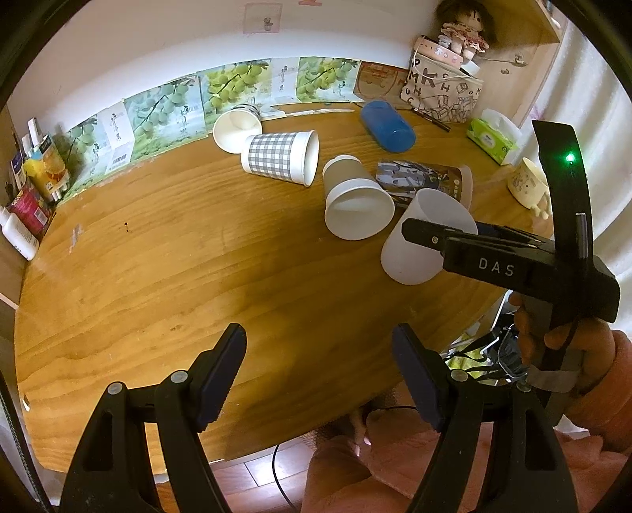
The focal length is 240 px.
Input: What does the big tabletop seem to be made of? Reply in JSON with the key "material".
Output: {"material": "wood"}
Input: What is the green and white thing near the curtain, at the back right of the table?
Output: It looks like a pack of tissues.
Input: Please tell me the depth of the spot at column 175, row 419 as seen from the camera.
Output: 53 mm
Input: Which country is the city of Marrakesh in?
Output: Morocco
Input: How far is the green tissue pack at column 494, row 138 from me, looking through this camera?
Output: 411 mm
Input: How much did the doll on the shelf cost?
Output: I can't tell what the doll cost from a photo.
Input: What depth would a depth sensor at the camera report for the wooden table at column 157, row 276?
Output: 213 mm
